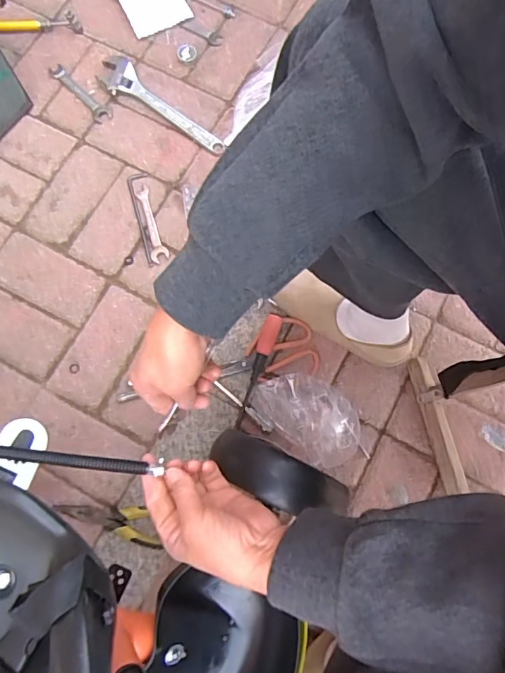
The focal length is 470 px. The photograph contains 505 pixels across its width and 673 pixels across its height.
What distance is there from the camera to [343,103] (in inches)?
11.12

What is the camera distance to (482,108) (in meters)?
0.257

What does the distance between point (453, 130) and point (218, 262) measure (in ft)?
0.540

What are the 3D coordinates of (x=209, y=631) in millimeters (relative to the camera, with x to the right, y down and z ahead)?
(-49, 336, 540)

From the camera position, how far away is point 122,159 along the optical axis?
2.748ft

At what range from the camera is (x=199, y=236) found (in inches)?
12.89

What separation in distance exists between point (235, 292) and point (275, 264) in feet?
0.118

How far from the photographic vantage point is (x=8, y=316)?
755 mm

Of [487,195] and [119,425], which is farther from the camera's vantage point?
[119,425]

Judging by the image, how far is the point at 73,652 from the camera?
258mm

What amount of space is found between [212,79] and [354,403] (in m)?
0.639

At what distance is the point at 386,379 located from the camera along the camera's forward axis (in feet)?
2.429

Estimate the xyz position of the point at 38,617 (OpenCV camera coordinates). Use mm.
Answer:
(-124, 163, 275)

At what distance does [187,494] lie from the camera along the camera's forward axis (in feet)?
1.238

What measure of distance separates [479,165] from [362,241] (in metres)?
0.114

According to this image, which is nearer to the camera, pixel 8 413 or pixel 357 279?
pixel 357 279

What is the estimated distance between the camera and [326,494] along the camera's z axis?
56.4 cm

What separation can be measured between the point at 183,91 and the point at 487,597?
0.881 meters

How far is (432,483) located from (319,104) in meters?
0.593

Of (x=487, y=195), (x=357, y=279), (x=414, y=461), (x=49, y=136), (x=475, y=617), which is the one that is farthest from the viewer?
(x=49, y=136)

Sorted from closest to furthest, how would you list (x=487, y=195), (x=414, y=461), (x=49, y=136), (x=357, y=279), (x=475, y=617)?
(x=475, y=617) < (x=487, y=195) < (x=357, y=279) < (x=414, y=461) < (x=49, y=136)

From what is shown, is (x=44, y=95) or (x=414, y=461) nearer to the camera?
(x=414, y=461)

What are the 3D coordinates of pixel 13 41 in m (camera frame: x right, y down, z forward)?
(-0.432, -0.532, 0.855)
